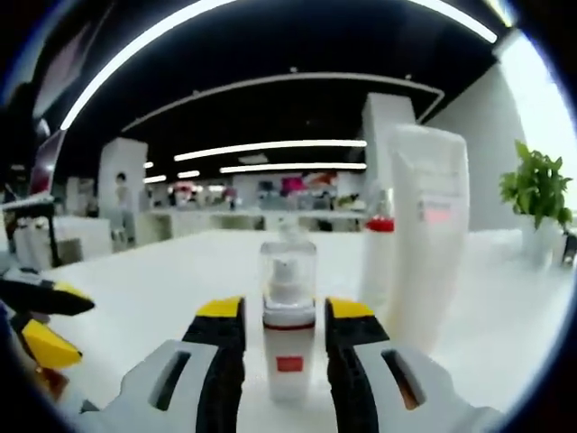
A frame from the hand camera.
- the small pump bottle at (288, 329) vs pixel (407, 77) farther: pixel (407, 77)
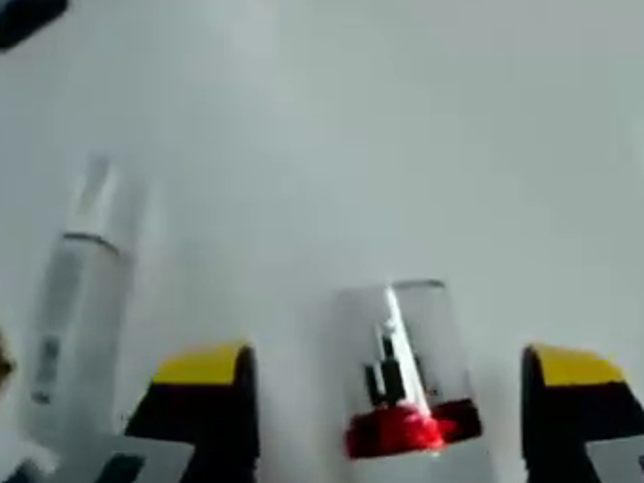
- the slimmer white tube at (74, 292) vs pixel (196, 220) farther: pixel (196, 220)
